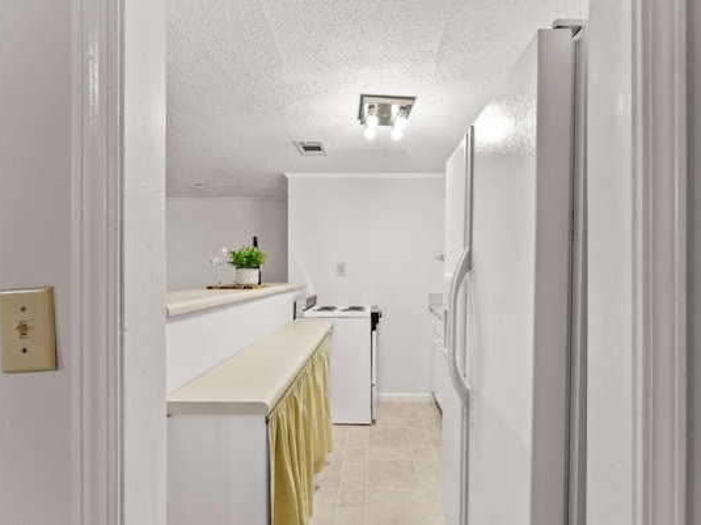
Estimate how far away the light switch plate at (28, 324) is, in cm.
56.3
